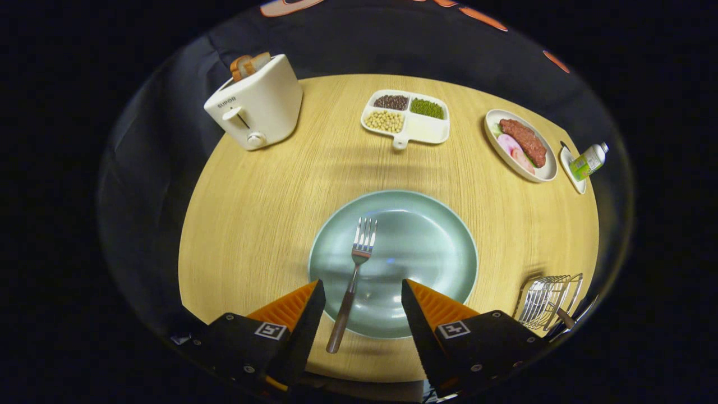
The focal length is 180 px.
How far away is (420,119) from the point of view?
293mm

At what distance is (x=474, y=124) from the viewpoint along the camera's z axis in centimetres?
30.4

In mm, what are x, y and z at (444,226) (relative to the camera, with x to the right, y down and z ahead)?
(109, 27, 229)

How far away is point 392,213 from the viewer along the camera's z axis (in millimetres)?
246

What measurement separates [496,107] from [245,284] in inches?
29.30

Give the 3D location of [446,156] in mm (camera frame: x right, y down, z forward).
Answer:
(142, -103, 281)

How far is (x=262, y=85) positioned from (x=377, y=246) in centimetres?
32.6

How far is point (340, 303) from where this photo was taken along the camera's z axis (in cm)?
20.8

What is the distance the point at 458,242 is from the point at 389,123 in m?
0.254

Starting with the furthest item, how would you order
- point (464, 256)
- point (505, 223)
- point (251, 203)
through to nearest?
point (251, 203)
point (505, 223)
point (464, 256)

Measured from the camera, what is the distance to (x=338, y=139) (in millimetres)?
315

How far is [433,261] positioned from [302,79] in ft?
2.231

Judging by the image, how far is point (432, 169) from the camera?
0.276 meters

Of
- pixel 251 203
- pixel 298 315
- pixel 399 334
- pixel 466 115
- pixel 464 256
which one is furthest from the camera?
pixel 466 115

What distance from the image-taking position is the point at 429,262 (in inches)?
8.76

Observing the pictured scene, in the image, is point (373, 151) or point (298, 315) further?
point (373, 151)

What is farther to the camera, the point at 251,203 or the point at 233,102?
the point at 251,203

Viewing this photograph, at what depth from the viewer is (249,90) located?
17.4 centimetres

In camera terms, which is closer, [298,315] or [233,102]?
[298,315]

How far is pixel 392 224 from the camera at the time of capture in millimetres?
242

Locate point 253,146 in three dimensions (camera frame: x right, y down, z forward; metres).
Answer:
(-0.219, -0.143, 0.300)

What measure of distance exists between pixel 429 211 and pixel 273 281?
0.844 feet

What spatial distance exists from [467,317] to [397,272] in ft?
0.489
